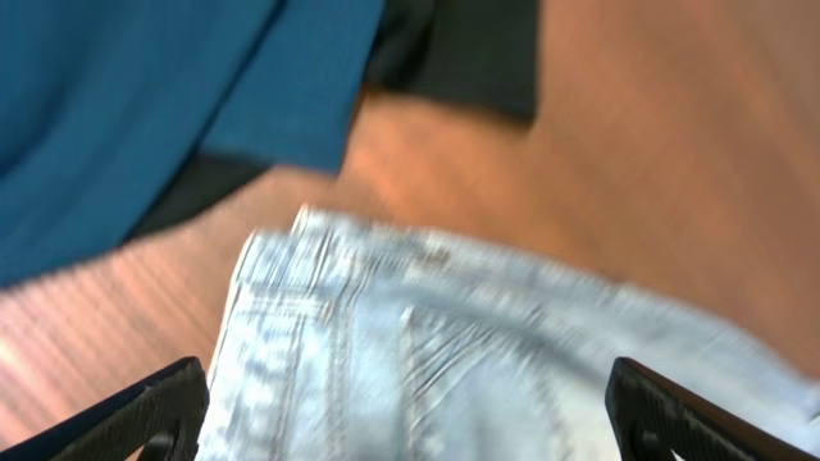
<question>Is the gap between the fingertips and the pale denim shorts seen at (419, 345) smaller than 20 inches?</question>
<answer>Yes</answer>
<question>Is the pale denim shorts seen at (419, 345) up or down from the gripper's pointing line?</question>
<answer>Down</answer>
